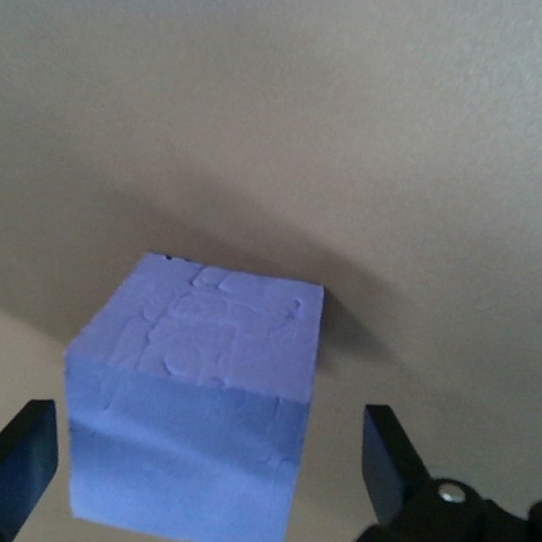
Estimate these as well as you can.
Query: In the gripper frame, how far must I translate up or down so I'm aligned with the purple block seen at (192, 424)?
[1] up: 2 centimetres
[2] down: 2 centimetres
Result: [1] up: 2 centimetres
